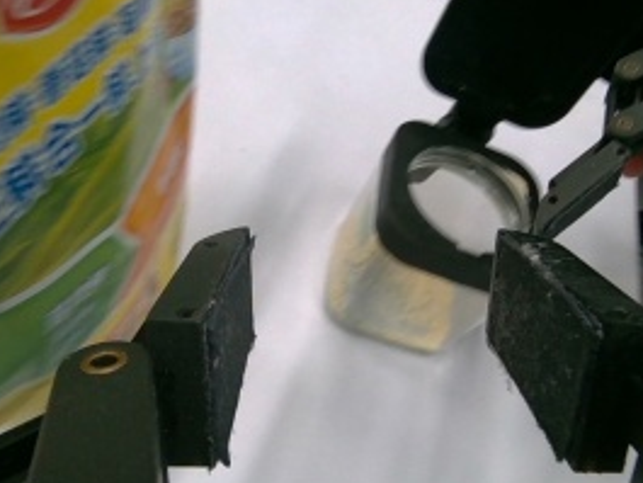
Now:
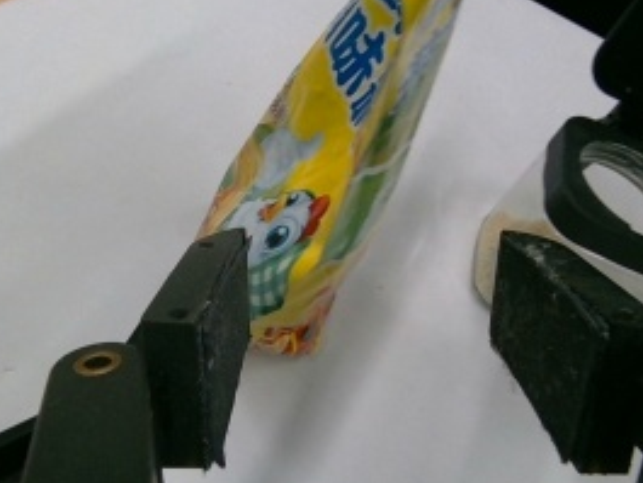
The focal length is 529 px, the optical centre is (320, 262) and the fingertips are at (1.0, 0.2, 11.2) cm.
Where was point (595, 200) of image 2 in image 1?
[420, 219]
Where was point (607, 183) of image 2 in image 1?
[449, 189]
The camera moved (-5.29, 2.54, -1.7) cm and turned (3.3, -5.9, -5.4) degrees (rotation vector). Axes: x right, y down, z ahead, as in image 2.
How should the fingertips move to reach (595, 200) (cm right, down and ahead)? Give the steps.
Match in image 1: (420, 219)
Lens distortion: small
Without the rotation = (420, 219) rotated by (-3.3, 5.9, 5.4) degrees = (480, 261)
Shift in x = 480 - 595 = -115 px
Pixels from centre = 480 - 320 = 160 px
Depth = (focal length * move right - pixels from centre * move ahead) / shift = (529 * (-5.29) - 160 * (-1.7)) / (-115) = (-2798.41 - (-272)) / (-115) = -2526.41 / (-115) = 22.0 cm
Right of the camera ≈ 11.6 cm
Down from the camera ≈ -2.6 cm
From the fingertips = (right, down, depth) - fingertips = (11.6, -2.6, 22.0) - (1.0, 0.2, 11.2) = (10.6, -2.8, 10.8) cm
If I closed now, would that point be between the fingertips? no
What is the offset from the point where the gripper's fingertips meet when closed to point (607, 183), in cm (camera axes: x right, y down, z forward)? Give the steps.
Match in image 1: (449, 189)
Lens distortion: small
Without the rotation = (449, 189) rotated by (-3.3, 5.9, 5.4) degrees = (513, 233)
Shift in x = 513 - 607 = -94 px
Pixels from centre = 513 - 320 = 193 px
Depth = (focal length * move right - pixels from centre * move ahead) / shift = (529 * (-5.29) - 193 * (-1.7)) / (-94) = (-2798.41 - (-328.1)) / (-94) = -2470.31 / (-94) = 26.3 cm
Right of the camera ≈ 14.4 cm
Down from the camera ≈ -4.0 cm
From the fingertips = (right, down, depth) - fingertips = (14.4, -4.0, 26.3) - (1.0, 0.2, 11.2) = (13.4, -4.2, 15.1) cm
If I closed now, would that point be between the fingertips? no
